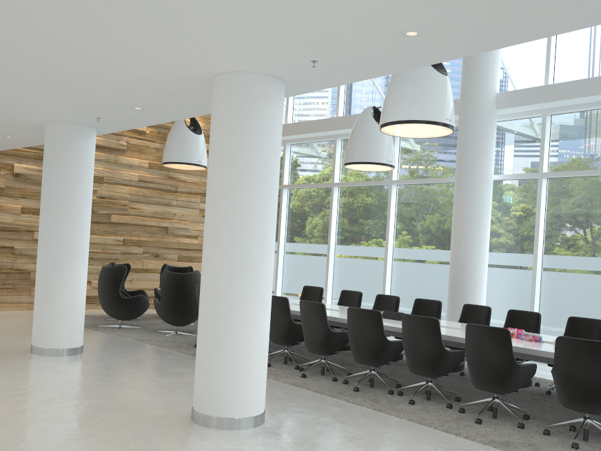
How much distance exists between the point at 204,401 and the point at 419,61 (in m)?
3.35

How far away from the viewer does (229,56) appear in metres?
4.97

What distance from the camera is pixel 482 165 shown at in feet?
35.1

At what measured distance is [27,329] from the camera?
10108mm

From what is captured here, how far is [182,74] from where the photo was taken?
554cm

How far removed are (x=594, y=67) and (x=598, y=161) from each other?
156cm

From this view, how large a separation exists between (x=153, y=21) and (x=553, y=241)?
329 inches

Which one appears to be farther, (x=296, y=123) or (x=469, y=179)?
(x=296, y=123)

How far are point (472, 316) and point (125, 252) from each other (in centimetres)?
845

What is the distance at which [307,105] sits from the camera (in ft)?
48.7

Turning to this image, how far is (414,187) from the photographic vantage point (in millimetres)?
12621

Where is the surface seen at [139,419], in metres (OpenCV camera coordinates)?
(-1.43, 1.72, 5.33)

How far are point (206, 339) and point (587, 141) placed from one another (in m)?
7.79

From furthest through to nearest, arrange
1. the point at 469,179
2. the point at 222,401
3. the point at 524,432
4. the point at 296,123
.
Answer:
1. the point at 296,123
2. the point at 469,179
3. the point at 524,432
4. the point at 222,401

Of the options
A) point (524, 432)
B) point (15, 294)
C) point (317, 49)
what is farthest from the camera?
point (15, 294)

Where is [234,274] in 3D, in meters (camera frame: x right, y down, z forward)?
(-0.57, 0.42, 5.26)

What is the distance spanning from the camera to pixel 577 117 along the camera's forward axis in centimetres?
1038

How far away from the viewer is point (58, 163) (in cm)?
804

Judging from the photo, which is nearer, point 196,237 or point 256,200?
point 256,200

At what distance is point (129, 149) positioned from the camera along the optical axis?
46.7 feet

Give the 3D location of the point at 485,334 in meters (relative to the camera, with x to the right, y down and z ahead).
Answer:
(1.81, 1.07, 5.95)

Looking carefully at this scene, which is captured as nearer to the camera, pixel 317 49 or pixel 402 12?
pixel 402 12

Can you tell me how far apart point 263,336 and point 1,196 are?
9.14 metres
